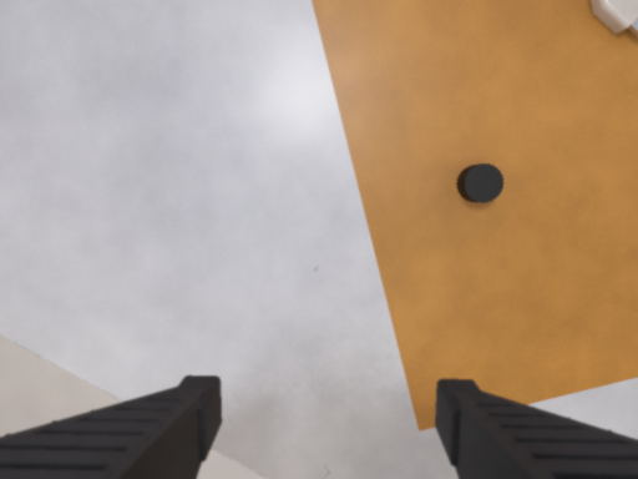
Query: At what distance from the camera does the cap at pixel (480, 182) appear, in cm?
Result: 20.4
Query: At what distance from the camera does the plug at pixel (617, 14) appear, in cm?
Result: 19.9
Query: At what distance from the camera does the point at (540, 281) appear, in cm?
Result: 22.2
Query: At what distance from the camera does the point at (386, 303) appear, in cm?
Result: 22.3
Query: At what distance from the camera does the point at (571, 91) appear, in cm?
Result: 21.2
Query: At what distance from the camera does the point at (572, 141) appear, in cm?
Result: 21.4
